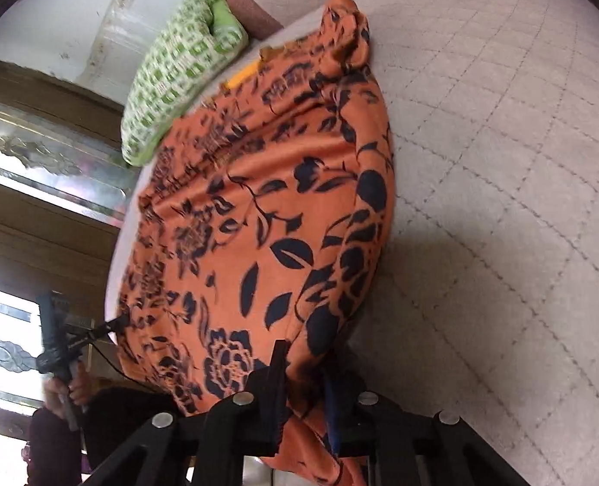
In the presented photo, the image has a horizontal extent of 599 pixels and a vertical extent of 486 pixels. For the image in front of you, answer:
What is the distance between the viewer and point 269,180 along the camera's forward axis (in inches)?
7.47

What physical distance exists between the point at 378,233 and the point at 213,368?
14.7cm

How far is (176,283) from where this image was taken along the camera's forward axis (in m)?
0.242

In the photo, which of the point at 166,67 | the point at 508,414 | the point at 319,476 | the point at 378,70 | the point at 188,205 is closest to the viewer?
the point at 508,414

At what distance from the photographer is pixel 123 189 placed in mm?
1032

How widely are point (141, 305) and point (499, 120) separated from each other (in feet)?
1.226

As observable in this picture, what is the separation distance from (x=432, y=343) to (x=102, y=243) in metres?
1.238

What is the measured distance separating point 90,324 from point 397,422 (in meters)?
1.231

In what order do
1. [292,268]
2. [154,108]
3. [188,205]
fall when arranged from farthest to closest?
[154,108] > [188,205] > [292,268]

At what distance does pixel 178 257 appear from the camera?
258 mm

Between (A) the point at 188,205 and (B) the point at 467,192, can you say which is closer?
(B) the point at 467,192

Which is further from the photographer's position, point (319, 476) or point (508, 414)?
point (319, 476)

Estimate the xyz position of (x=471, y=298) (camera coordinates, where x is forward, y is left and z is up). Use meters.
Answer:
(0.088, -0.069, -0.020)

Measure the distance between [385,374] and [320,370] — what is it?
30 mm

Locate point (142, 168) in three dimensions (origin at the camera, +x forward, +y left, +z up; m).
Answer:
(1.107, 0.763, 0.387)

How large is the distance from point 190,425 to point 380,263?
0.104 meters

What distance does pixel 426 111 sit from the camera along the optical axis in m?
0.134

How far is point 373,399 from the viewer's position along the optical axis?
6.9 cm

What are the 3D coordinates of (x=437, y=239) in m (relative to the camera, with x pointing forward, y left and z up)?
(0.107, -0.061, 0.003)

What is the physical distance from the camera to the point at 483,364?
7.5cm

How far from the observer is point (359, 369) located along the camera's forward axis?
0.108 m

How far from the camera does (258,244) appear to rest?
6.77 inches

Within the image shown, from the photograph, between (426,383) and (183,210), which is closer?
(426,383)
